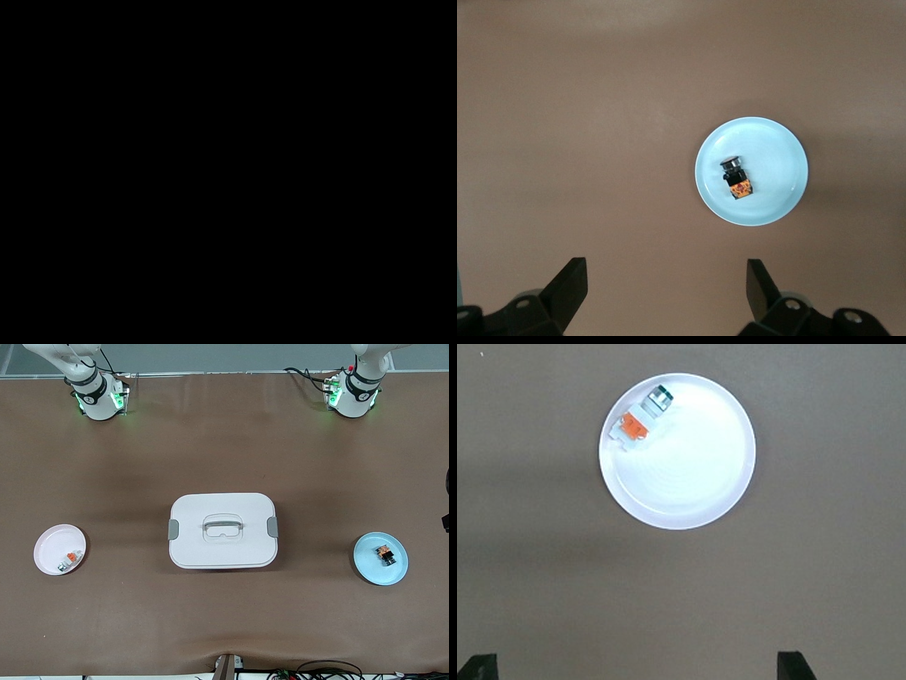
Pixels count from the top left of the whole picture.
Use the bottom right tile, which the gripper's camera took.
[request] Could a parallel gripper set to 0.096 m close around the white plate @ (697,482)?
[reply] no
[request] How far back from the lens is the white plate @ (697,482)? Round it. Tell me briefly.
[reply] 0.58 m from the camera.
